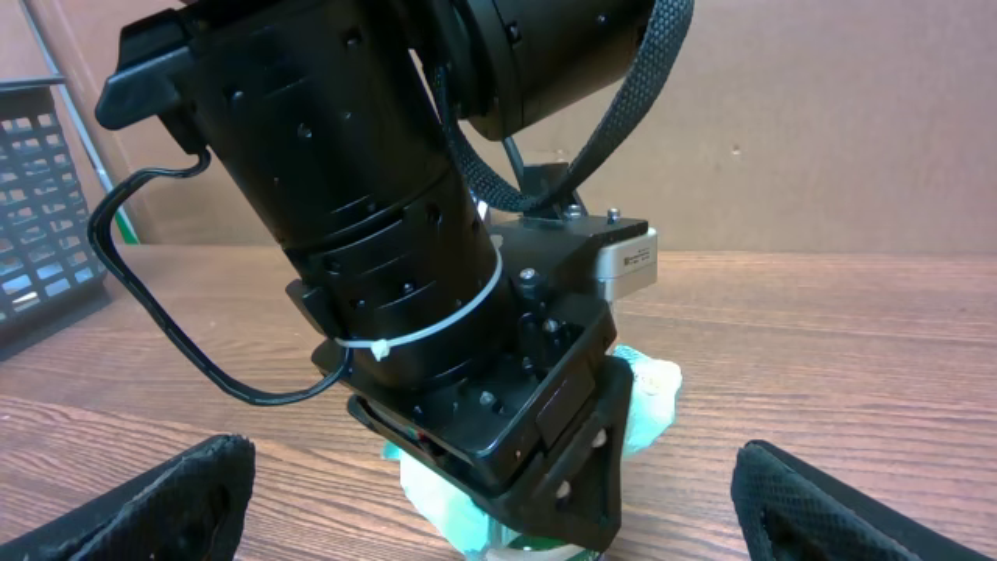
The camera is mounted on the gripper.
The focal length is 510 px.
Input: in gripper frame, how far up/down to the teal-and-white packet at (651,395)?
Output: Down 2.2 in.
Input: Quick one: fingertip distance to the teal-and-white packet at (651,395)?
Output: 5.0 in.
